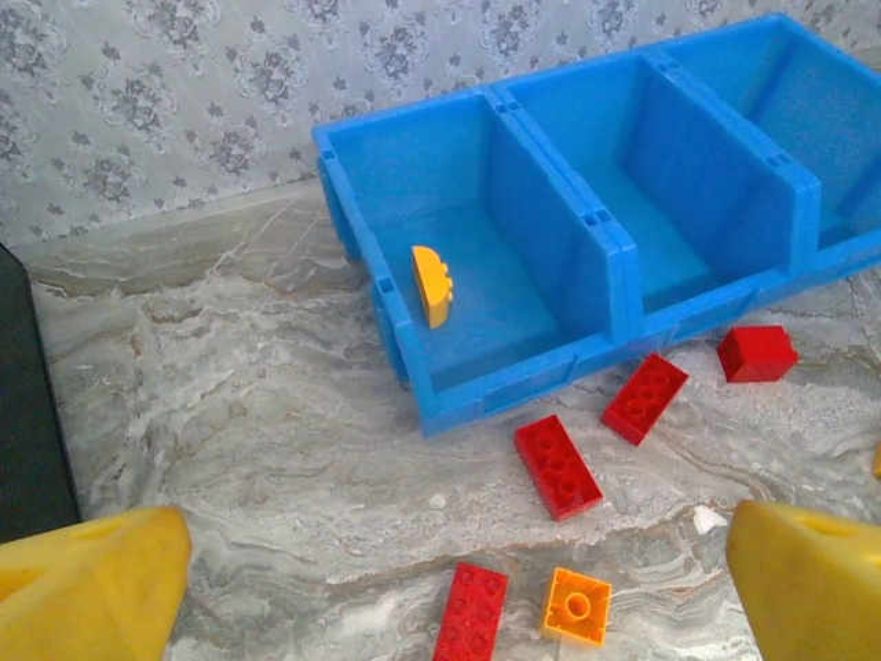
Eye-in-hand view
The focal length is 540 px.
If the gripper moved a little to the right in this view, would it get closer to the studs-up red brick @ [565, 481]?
Yes

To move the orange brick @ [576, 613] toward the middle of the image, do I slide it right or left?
Left

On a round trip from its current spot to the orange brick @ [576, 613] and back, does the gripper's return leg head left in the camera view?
Yes

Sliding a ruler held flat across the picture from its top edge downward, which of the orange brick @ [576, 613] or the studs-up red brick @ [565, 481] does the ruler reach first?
The studs-up red brick

